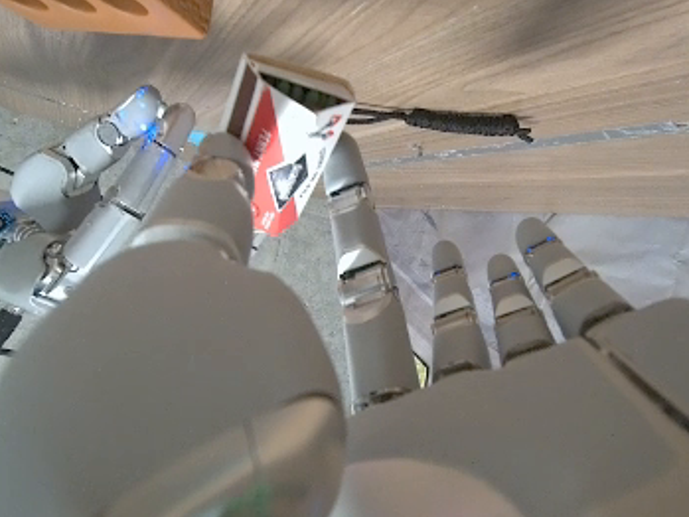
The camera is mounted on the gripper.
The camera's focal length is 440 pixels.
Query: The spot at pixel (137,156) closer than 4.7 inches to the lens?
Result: no
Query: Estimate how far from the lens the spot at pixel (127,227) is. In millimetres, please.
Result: Depth: 252 millimetres.
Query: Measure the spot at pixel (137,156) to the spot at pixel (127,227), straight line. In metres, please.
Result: About 0.04 metres, straight-line.
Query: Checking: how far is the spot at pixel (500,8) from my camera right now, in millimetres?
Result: About 189 millimetres from the camera.
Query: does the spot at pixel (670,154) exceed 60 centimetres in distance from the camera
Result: no
